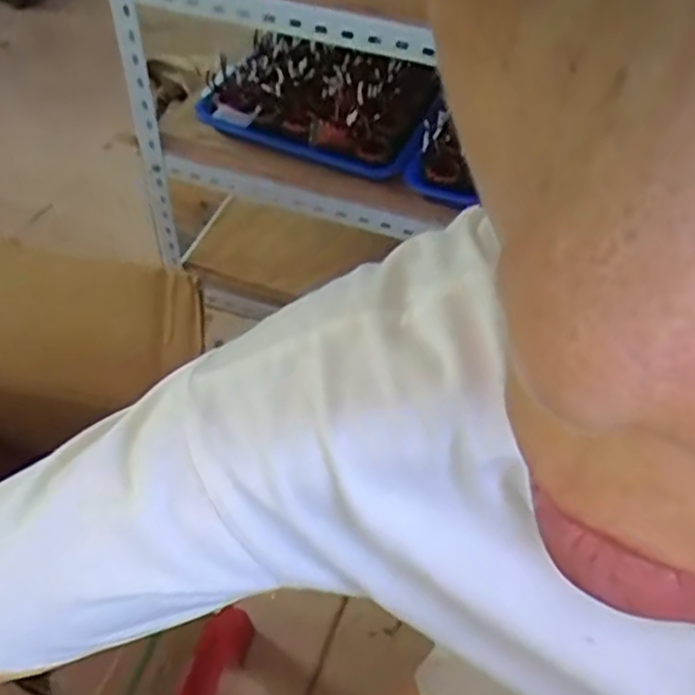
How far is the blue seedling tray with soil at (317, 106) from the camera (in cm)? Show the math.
Opposite edges: (214, 80), (422, 132)
True size ≈ 23.6 cm
Size in the image = √((422 − 214)² + (132 − 80)²) = 214 px
Focal length ≈ 730 px
Distance = focal length × true size ÷ size in the image = 730 × 23.6 ÷ 214 = 80.5 cm
